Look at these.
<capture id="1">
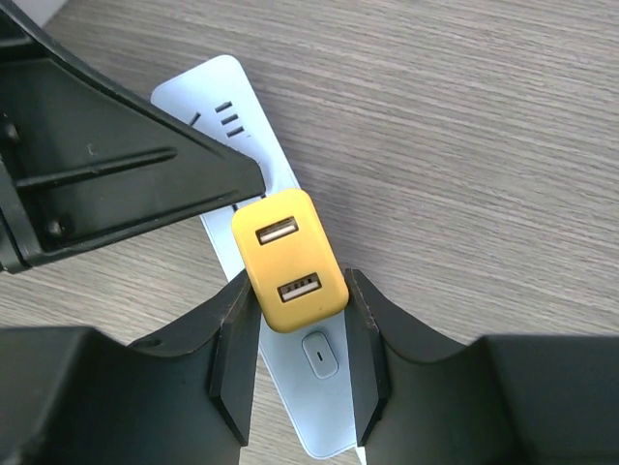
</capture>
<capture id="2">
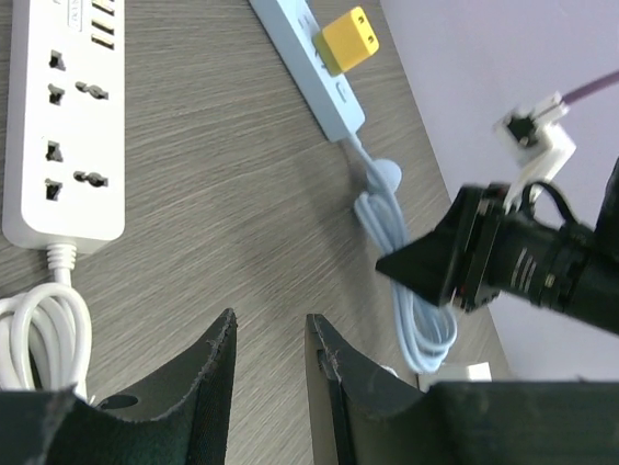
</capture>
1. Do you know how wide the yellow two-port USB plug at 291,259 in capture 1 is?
2.8 cm.
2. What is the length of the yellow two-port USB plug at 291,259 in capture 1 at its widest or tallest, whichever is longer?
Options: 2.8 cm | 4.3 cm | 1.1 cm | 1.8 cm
4.3 cm
